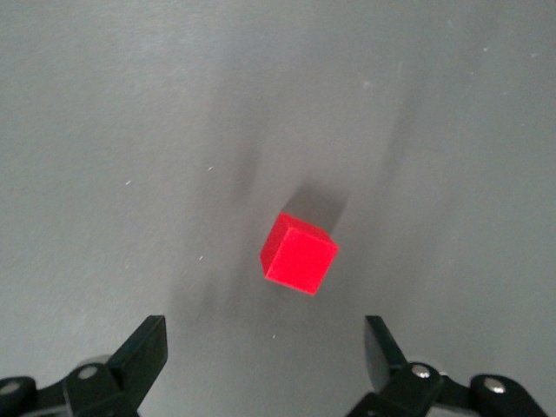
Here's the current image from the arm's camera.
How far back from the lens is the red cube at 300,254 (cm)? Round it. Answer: 20 cm
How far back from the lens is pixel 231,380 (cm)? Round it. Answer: 26 cm
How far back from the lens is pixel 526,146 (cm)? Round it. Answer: 25 cm
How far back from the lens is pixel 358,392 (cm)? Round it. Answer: 28 cm
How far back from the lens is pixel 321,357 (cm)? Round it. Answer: 27 cm
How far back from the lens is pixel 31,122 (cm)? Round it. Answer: 20 cm
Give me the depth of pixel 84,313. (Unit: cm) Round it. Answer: 23 cm
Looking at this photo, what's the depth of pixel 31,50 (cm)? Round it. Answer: 19 cm
